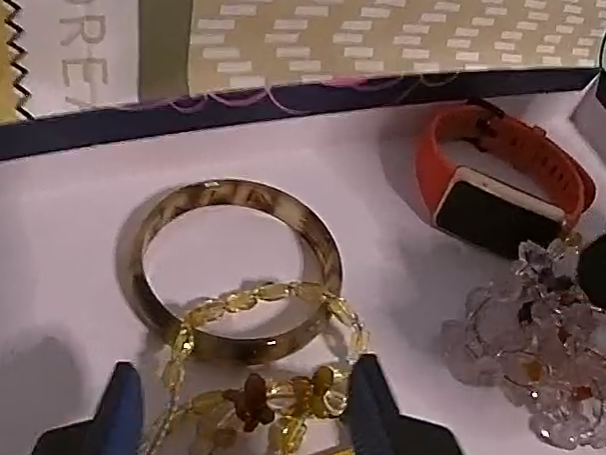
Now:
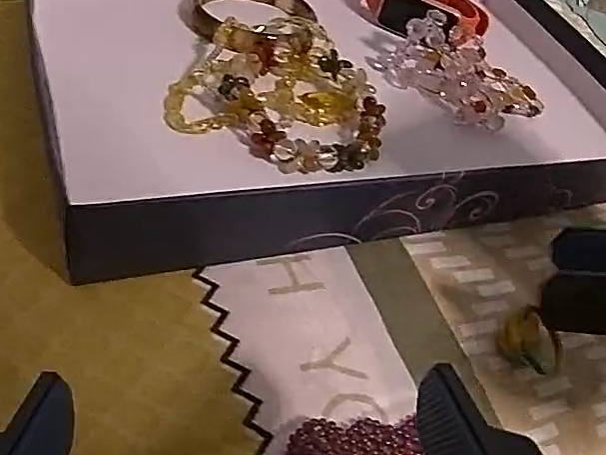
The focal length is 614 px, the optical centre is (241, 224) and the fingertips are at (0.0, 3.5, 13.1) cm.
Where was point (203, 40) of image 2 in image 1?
[151, 341]
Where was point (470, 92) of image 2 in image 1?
[571, 373]
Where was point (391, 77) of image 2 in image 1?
[458, 364]
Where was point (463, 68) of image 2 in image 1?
[562, 320]
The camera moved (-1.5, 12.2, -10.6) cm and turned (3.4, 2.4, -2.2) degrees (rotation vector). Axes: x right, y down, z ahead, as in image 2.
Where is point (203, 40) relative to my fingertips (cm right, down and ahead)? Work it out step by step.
In image 1: (151, 341)
Lens distortion: small
Corrected for the turn = (151, 341) rotated by (-3.4, -2.4, 2.2) degrees = (118, 376)
Disparity in y = 376 - 40 = 336 px
Pixels from centre = 376 - 224 = 152 px
Depth = (focal length * move down - pixels from centre * move ahead) / disparity = (614 * 12.2 - 152 * (-10.6)) / 336 = (7490.8 - (-1611.2)) / 336 = 9102 / 336 = 27.1 cm
Right of the camera ≈ -1.7 cm
Down from the camera ≈ -8.4 cm
From the fingertips = (right, down, depth) - fingertips = (-1.7, -8.4, 27.1) - (0.0, 3.5, 13.1) = (-1.7, -11.9, 14.0) cm
Would closing now pinch that exact spot? no
